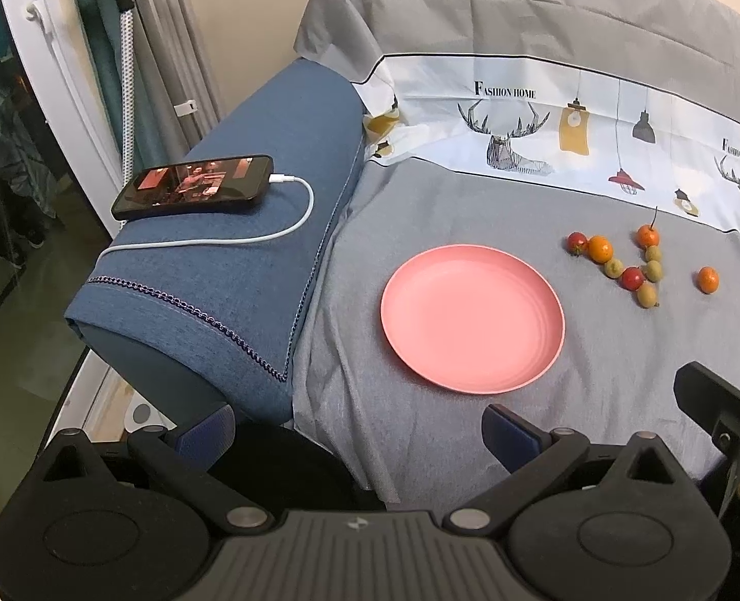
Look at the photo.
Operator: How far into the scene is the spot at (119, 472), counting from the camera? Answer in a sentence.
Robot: From where the picture was taken, the spot at (119, 472) is about 78 millimetres away.
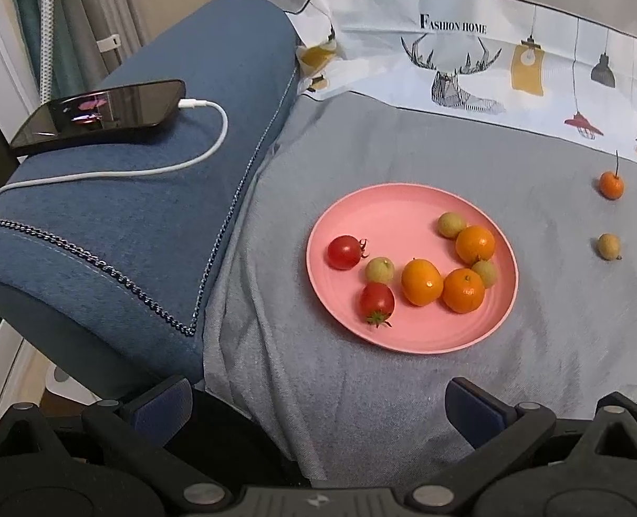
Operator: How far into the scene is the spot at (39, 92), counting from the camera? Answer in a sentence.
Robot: From where the picture was taken, the spot at (39, 92) is about 741 millimetres away.
